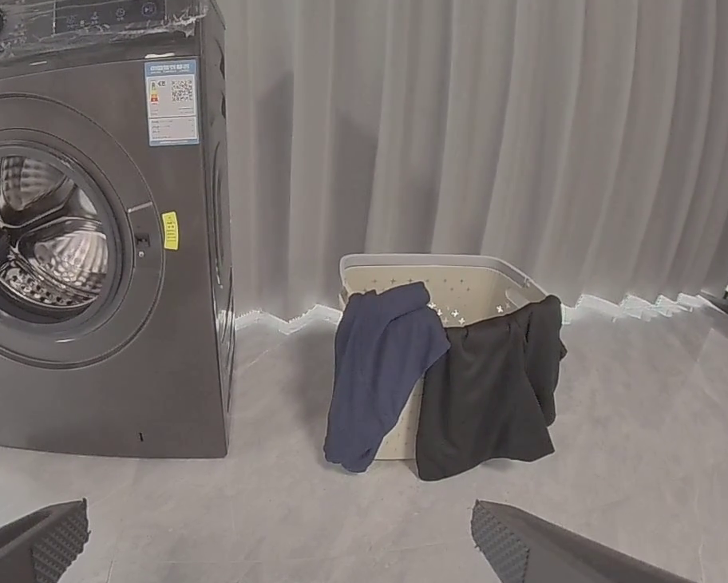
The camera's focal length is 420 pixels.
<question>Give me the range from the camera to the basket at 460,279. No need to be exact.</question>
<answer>about 93 cm</answer>
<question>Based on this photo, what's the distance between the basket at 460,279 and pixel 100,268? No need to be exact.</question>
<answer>about 78 cm</answer>
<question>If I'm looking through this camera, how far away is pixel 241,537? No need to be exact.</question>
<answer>about 61 cm</answer>
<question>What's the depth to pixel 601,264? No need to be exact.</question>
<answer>about 150 cm</answer>
